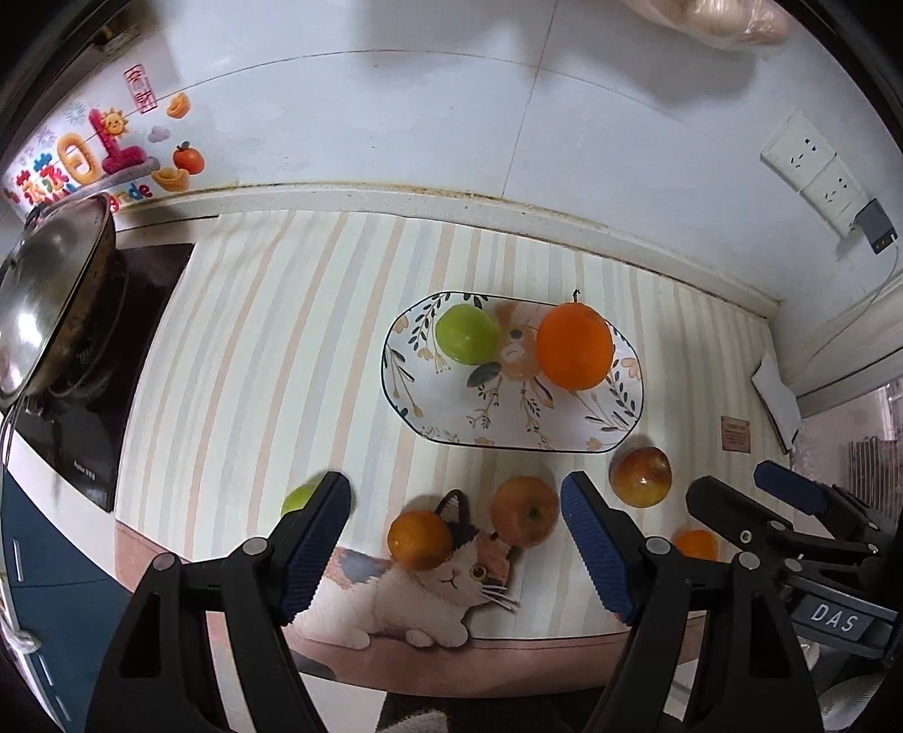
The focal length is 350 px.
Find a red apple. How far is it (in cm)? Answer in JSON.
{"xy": [641, 477], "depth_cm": 28.5}
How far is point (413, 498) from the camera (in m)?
0.310
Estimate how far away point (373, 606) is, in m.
0.271
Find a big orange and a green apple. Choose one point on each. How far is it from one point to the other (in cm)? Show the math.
Big orange: pixel (574, 345), depth ~ 29.2 cm
Green apple: pixel (466, 334), depth ~ 30.5 cm
Gap in the image plane ~ 9.6 cm
Depth gap = 30.5 - 29.2 = 1.3 cm
Straight-line distance = sqrt(gap in the image plane**2 + depth gap**2) = sqrt(9.6**2 + 1.3**2) = 9.7 cm
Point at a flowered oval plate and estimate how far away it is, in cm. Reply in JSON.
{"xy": [593, 429], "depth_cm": 33.5}
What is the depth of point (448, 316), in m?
0.312
